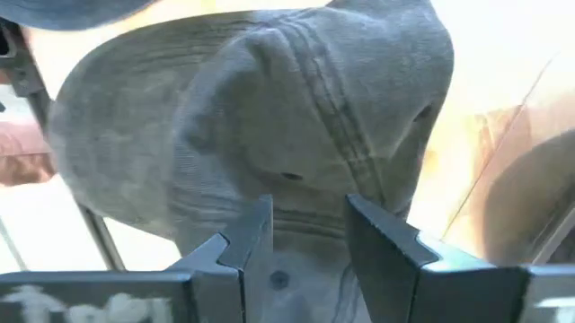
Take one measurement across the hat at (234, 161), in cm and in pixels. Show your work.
True span ≈ 22.6 cm
Edges: (57, 161), (420, 161)
Span in the image = 420 - 57 = 363 px
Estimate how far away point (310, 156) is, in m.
0.15
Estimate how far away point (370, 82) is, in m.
0.13
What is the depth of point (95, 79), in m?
0.18
